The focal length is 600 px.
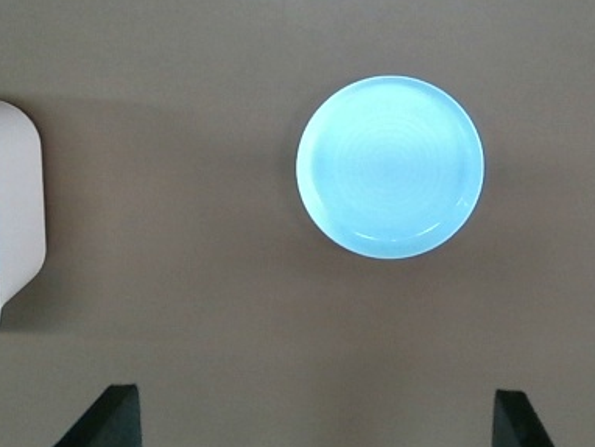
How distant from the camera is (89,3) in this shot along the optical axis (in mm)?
592

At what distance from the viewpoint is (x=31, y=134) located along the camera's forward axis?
0.614 meters

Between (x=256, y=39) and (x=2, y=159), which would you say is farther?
(x=256, y=39)

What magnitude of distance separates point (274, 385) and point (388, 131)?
31.2 cm

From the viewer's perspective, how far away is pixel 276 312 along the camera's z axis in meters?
0.666

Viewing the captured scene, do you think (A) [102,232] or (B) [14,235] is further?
(A) [102,232]

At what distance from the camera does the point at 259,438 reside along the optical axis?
28.13 inches

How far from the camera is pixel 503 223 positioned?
60.8cm

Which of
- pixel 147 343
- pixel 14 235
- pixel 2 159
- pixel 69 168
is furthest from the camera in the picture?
pixel 147 343

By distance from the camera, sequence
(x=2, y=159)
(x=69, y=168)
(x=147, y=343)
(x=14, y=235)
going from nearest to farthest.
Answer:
(x=2, y=159) → (x=14, y=235) → (x=69, y=168) → (x=147, y=343)

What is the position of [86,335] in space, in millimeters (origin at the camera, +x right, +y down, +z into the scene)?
(-230, 122, 699)

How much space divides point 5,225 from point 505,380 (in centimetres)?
52.5

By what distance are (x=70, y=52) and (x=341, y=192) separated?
0.301 meters

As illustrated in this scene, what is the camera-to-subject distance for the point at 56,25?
0.602 metres

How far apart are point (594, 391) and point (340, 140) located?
0.399 meters

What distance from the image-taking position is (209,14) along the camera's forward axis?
58.2 centimetres

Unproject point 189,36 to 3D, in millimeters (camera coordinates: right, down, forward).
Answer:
(-105, -183, 590)

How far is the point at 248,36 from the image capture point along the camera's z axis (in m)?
0.584

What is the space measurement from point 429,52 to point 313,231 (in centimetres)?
21.6

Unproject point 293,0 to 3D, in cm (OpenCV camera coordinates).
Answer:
(-0.4, -21.4, 56.9)

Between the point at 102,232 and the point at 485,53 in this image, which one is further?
the point at 102,232

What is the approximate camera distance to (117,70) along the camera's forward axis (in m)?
0.608

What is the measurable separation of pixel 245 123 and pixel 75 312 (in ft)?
0.933
